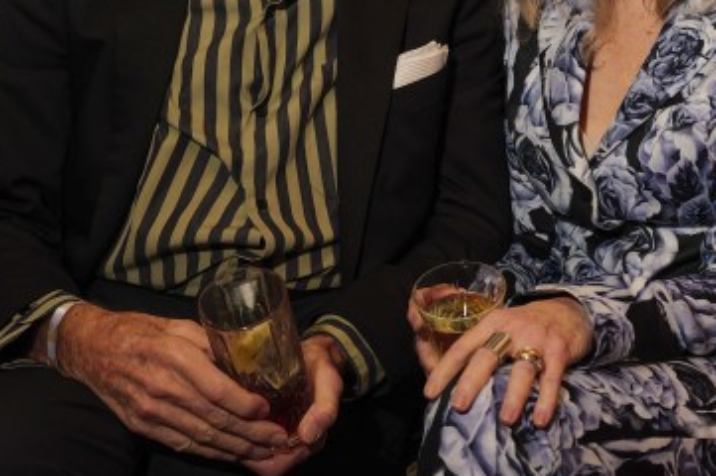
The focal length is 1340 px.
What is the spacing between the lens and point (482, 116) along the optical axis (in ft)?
5.99

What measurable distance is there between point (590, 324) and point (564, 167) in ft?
1.03

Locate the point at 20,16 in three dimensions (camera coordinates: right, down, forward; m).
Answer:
(-0.43, -0.29, 1.77)

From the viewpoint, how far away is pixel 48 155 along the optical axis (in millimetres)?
1786

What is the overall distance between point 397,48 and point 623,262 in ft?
1.34

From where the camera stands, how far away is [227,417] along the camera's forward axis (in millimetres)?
1553

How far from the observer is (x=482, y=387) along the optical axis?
143cm

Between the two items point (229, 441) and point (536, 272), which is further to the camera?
point (536, 272)

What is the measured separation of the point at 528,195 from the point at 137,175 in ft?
1.72

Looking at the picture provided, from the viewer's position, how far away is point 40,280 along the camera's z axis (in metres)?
1.71

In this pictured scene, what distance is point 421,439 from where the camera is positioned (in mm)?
1645

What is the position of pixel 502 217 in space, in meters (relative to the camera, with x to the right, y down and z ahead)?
(0.20, -0.03, 1.84)

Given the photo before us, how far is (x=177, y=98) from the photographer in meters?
1.77

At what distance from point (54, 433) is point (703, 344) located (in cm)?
75

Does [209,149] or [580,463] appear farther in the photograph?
[209,149]

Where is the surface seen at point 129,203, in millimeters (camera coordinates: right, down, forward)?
(-295, -47, 1791)

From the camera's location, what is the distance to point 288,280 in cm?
180

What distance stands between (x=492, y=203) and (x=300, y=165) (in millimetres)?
268

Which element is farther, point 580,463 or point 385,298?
point 385,298

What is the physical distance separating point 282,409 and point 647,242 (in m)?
0.52

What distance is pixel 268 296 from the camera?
1457mm
